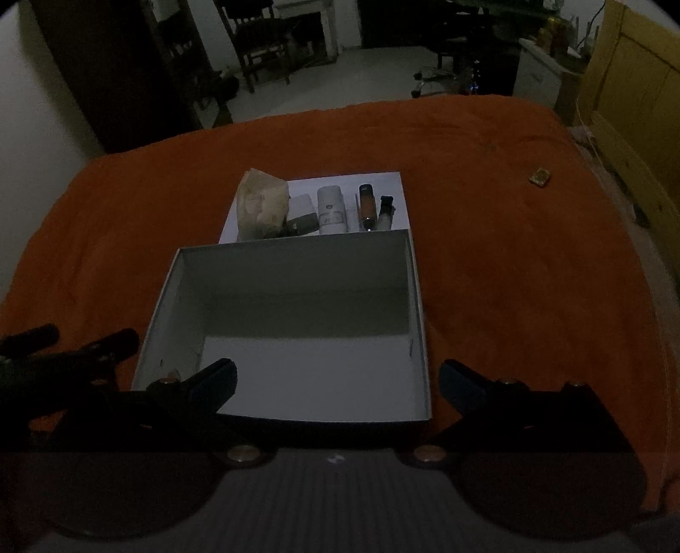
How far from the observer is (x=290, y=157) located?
0.769 metres

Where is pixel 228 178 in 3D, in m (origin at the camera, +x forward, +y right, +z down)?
(0.755, -0.307, -0.308)

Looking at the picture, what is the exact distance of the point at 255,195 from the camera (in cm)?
56.2

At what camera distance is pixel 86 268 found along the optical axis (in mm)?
643

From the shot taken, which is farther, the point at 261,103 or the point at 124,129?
the point at 261,103

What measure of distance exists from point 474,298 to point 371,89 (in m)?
2.339

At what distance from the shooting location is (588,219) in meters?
0.575

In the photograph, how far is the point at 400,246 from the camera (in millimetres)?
446

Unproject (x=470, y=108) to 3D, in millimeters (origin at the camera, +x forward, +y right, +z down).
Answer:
(828, 401, -595)

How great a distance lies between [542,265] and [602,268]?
168 mm

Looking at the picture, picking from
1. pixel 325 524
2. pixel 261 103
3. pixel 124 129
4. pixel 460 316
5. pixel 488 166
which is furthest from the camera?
pixel 261 103

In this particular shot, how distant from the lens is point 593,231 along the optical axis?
21.95 inches

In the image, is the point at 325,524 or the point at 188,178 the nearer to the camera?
the point at 325,524

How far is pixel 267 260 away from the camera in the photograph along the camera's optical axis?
1.528 ft

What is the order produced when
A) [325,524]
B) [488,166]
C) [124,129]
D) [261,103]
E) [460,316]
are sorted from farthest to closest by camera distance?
[261,103]
[124,129]
[488,166]
[460,316]
[325,524]

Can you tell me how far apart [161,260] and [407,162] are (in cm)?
62.2

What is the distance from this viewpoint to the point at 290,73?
2569 millimetres

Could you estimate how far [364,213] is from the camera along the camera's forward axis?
0.578 m

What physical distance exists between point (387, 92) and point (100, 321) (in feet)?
7.917

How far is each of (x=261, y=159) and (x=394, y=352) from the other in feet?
2.060

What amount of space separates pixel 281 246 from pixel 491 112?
2.744 ft

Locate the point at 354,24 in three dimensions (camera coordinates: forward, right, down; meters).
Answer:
(2.526, 0.105, -2.958)
